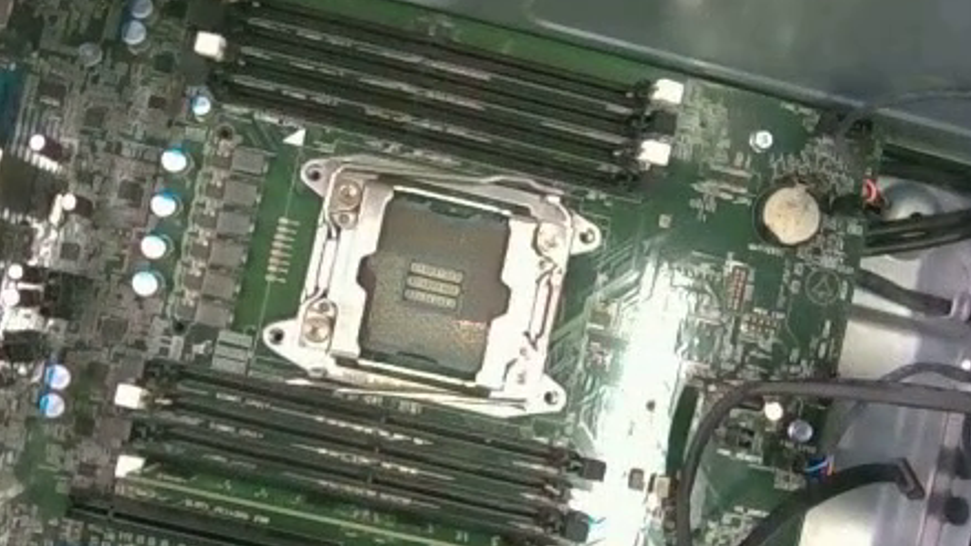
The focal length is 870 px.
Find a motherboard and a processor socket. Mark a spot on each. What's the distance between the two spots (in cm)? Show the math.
Motherboard: at (355, 297), depth ≈ 28.5 cm
Processor socket: at (434, 286), depth ≈ 29.1 cm
Difference across the image ≈ 2.6 cm
Depth difference = 29.1 − 28.5 = 0.6 cm
Straight-line distance = √(difference across the image² + depth difference²) = √(2.6² + 0.6²) = 2.7 cm
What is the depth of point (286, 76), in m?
0.29
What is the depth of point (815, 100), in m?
0.30
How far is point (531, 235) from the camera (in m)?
0.29
